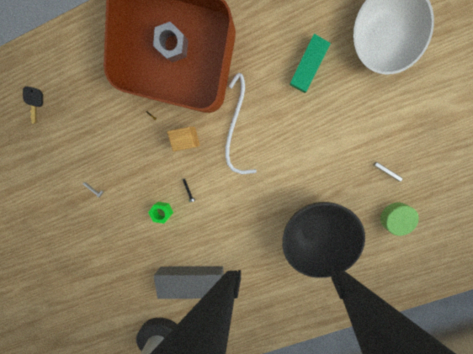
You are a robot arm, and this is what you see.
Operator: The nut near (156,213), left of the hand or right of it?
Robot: Should be left.
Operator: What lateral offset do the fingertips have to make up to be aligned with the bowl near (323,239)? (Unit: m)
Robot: Probably 0.092 m to the right.
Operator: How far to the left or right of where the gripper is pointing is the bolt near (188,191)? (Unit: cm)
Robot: It comes to 14.2 cm to the left.
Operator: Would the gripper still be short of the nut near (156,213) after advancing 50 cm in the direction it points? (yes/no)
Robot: No
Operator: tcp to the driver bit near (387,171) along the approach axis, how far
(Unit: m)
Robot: Estimated 0.257 m.
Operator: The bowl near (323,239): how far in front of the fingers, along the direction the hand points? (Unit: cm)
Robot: Approximately 26.0 cm.
